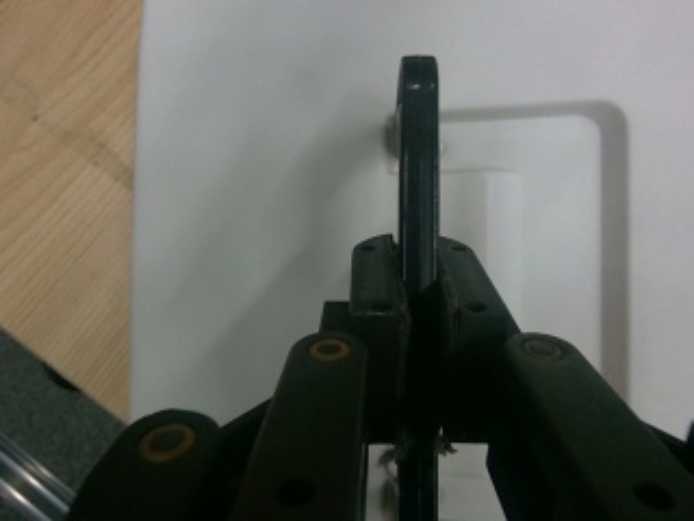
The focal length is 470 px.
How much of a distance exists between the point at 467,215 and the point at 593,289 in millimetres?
54

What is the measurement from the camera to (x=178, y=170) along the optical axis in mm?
185

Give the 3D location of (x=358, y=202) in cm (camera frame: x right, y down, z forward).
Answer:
(0.5, -2.2, 17.8)

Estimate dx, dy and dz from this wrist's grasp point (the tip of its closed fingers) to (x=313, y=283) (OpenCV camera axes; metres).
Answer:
(-0.027, 0.001, 0.068)

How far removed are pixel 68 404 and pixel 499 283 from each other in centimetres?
93.3

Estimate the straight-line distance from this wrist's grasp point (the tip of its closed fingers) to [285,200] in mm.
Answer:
83

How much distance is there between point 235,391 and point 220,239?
60 mm

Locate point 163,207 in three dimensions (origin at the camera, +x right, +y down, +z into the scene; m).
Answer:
(-0.071, -0.021, 0.186)

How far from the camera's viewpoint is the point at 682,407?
0.168m

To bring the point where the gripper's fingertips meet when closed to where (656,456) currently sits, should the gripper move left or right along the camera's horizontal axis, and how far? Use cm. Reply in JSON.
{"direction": "right", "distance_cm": 2.2}

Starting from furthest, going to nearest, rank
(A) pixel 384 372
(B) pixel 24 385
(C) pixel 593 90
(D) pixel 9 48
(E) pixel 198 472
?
(B) pixel 24 385
(D) pixel 9 48
(C) pixel 593 90
(A) pixel 384 372
(E) pixel 198 472

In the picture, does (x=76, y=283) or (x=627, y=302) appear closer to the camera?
(x=627, y=302)

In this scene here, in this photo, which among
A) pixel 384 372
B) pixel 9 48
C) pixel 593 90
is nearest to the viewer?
pixel 384 372

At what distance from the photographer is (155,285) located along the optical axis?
0.188 meters

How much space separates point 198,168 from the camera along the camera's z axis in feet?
0.604

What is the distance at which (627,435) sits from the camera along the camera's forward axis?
5.6 centimetres

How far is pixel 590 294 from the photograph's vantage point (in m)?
0.171

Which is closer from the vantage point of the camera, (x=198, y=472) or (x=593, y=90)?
(x=198, y=472)

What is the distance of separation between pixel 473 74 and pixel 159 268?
141 millimetres

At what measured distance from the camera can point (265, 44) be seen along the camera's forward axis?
0.589 ft

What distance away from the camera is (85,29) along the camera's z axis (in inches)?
7.35

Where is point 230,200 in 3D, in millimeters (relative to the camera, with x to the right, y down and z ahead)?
(-45, -23, 183)

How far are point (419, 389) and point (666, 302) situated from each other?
0.432 feet

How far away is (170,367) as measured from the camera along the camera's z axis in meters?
0.188

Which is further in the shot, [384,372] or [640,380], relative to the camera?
[640,380]

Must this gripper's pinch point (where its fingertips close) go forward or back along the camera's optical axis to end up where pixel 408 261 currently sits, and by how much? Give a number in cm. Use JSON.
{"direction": "back", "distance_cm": 2.1}

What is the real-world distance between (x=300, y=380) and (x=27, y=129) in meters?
0.186
